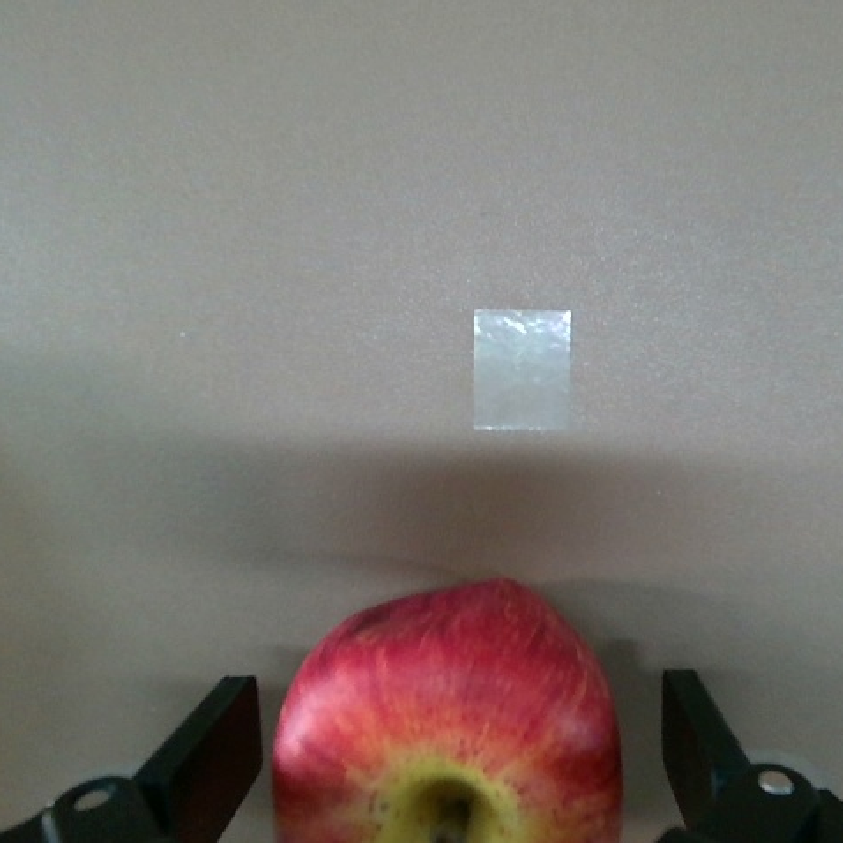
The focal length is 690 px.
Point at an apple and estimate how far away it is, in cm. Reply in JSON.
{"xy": [450, 718], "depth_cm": 12.0}
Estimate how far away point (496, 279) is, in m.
0.165
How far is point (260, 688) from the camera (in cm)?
17.2
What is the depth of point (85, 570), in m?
0.171
